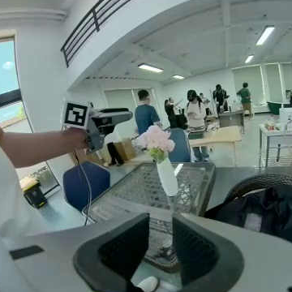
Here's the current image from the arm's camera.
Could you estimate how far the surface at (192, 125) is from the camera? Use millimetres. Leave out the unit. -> 2356
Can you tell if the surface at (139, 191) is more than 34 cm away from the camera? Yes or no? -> yes
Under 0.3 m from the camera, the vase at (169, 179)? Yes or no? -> no
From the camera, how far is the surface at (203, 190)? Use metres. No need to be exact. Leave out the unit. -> 0.52
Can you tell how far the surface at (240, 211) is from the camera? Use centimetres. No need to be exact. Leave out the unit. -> 45
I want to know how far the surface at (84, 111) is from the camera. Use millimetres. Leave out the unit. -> 295
